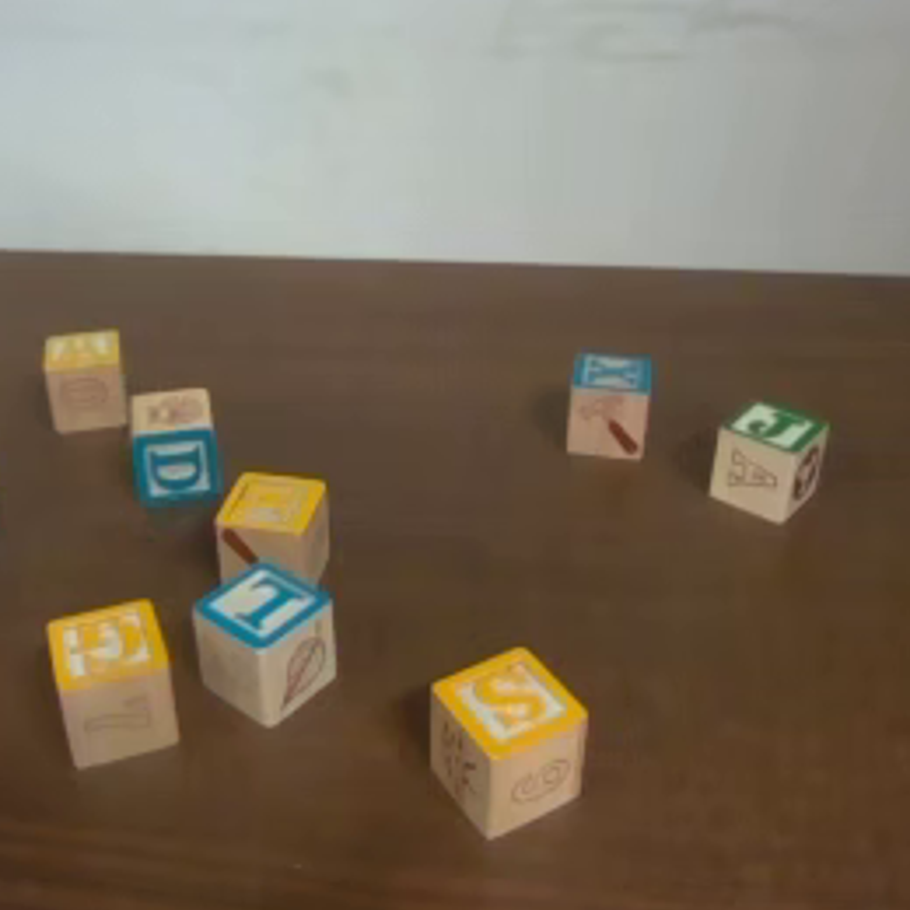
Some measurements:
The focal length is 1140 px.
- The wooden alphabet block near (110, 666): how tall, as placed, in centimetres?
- 3.2 cm
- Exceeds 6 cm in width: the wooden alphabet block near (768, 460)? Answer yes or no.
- no
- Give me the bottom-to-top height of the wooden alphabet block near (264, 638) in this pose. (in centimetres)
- 3.3 cm
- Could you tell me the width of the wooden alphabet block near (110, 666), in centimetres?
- 3.0 cm
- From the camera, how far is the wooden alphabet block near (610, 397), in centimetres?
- 45.5 cm
